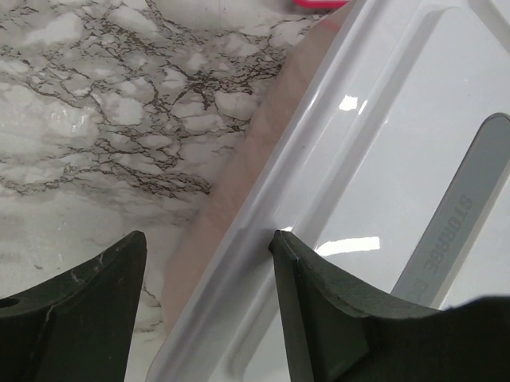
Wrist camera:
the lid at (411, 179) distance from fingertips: 10.3 centimeters
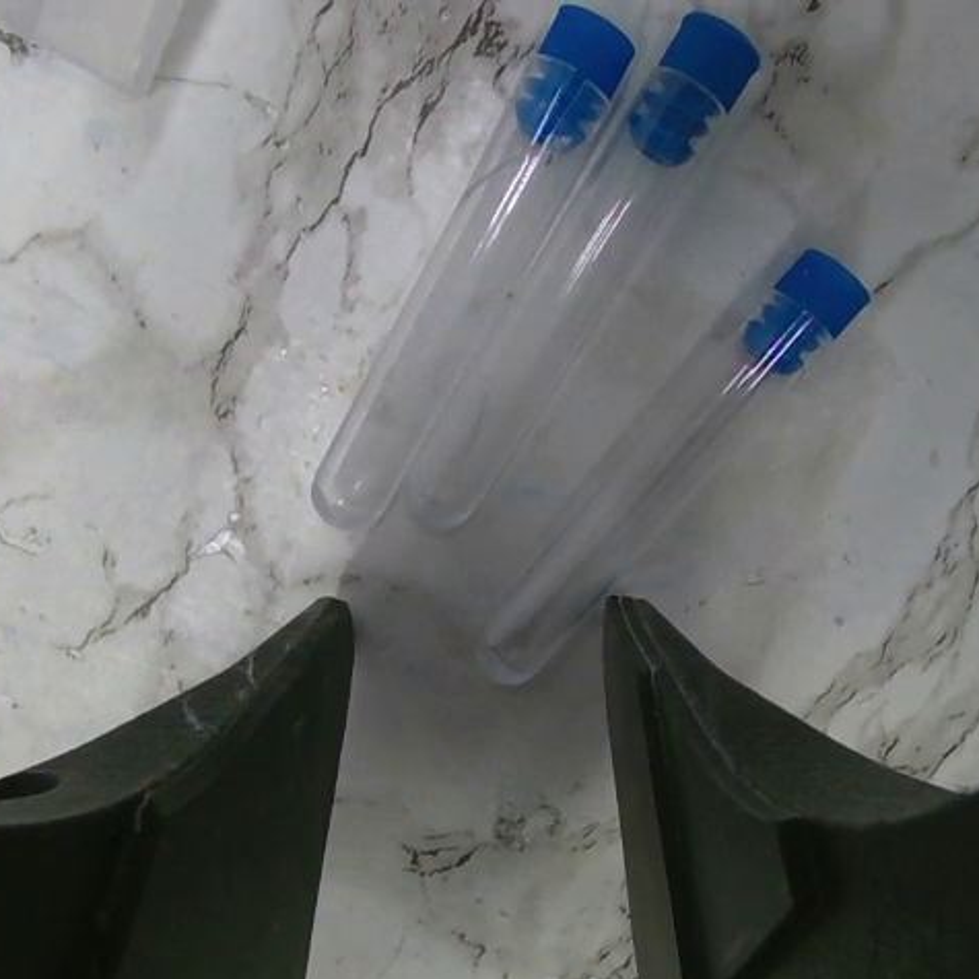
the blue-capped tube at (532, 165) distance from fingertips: 7.3 centimeters
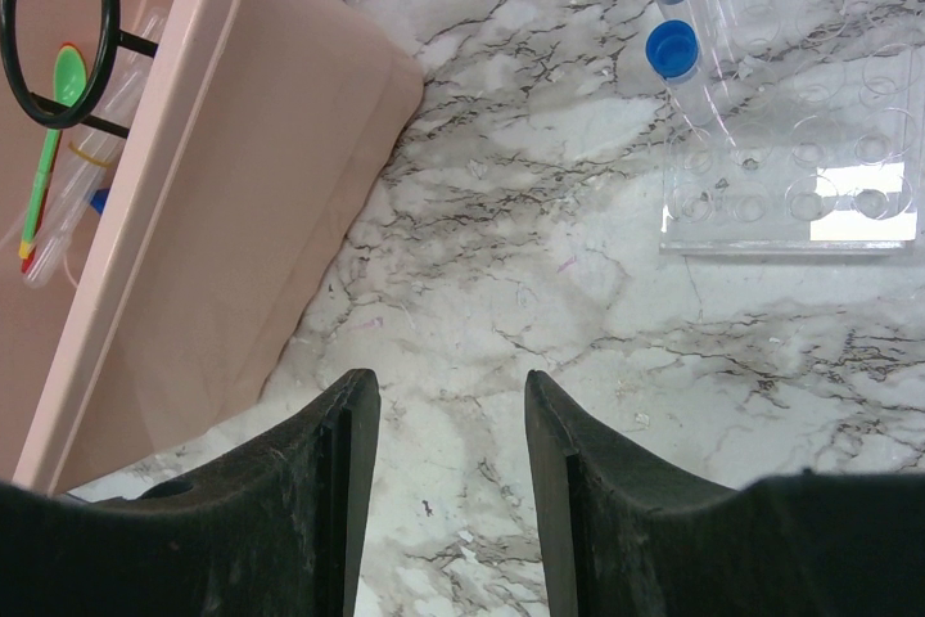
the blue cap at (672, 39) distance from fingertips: 10.9 centimeters
